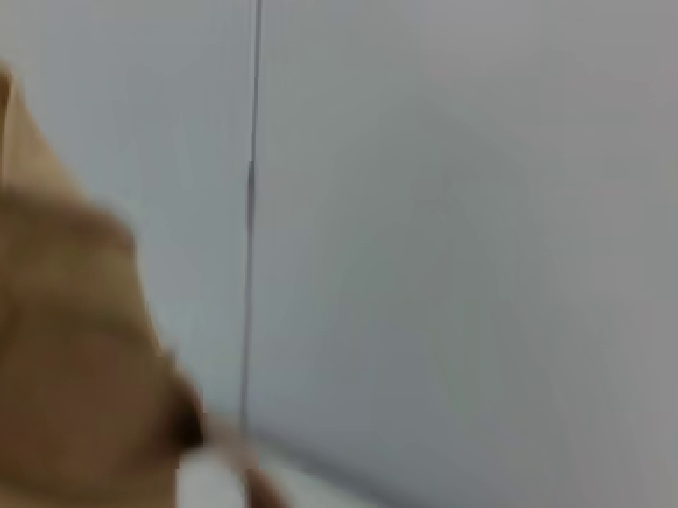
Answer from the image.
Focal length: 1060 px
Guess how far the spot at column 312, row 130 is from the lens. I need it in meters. 0.722 meters
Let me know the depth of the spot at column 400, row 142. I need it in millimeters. 670 millimeters
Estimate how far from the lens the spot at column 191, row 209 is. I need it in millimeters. 824 millimeters
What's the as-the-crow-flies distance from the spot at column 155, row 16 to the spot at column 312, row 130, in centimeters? 18.4 centimeters
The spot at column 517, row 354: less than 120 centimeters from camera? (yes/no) Yes
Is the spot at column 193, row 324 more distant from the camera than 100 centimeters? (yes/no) No
